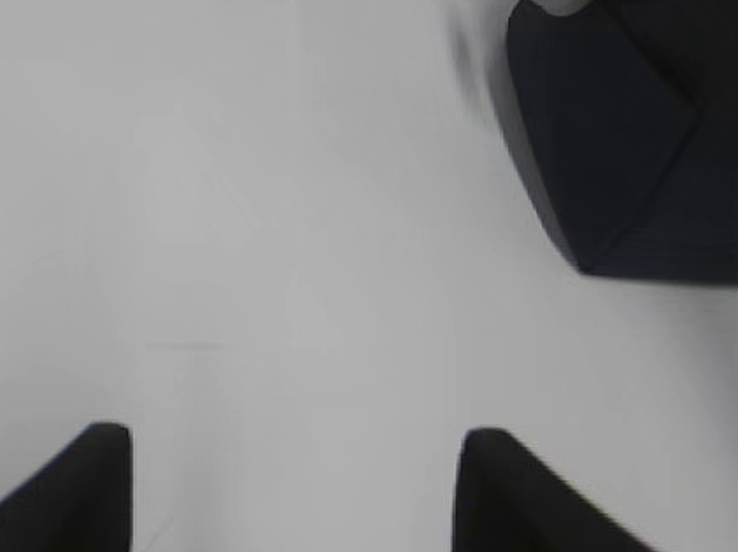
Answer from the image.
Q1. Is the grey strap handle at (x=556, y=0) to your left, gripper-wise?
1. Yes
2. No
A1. 2.

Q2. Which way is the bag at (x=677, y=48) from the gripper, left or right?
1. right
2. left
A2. 1.

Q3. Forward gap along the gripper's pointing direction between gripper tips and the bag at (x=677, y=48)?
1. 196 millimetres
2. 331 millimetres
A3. 2.

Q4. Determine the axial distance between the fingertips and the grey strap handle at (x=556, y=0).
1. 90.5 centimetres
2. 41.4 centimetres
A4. 2.

